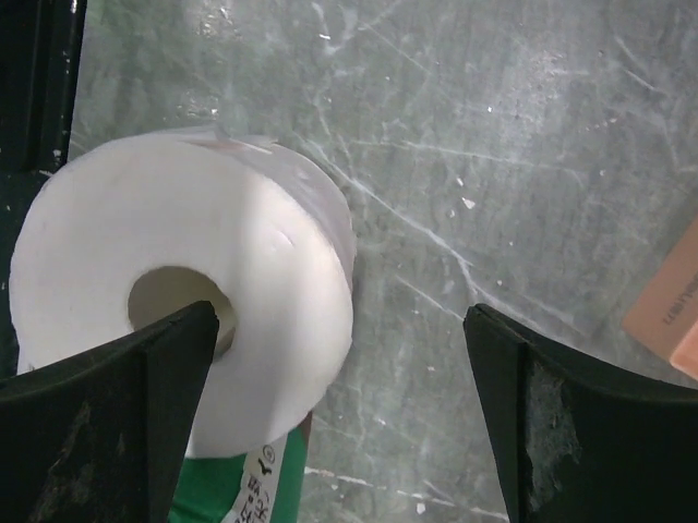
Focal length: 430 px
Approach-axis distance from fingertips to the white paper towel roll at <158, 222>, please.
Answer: 0.8 cm
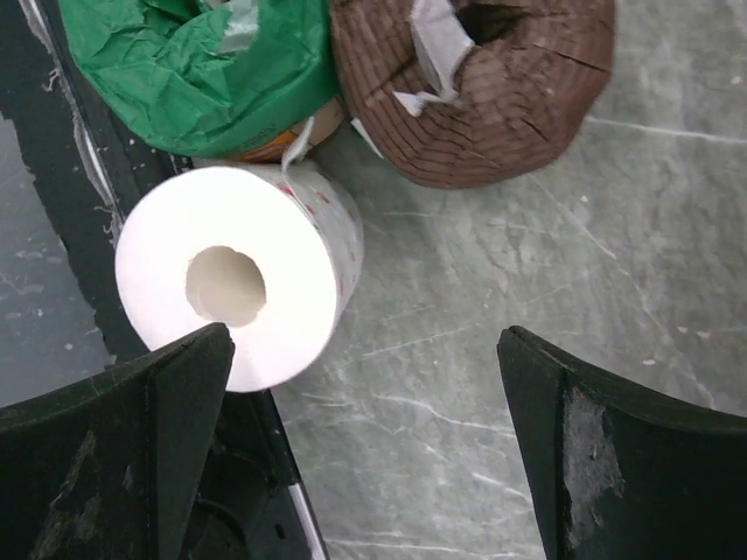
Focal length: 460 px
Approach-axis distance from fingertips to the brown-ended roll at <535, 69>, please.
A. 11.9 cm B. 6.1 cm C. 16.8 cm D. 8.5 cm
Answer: D
